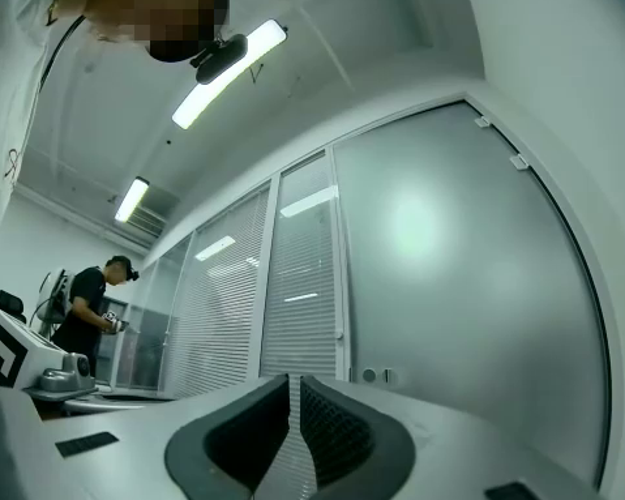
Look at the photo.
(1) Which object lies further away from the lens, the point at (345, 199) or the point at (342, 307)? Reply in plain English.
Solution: Looks like the point at (345, 199).
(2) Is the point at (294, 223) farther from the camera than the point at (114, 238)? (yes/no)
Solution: No.
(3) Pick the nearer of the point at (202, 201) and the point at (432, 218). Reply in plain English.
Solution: I'd say the point at (432, 218).
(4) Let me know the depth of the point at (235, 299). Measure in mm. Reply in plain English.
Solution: 1037 mm or so.
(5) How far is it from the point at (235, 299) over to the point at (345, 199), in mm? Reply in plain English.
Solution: Just about 798 mm.
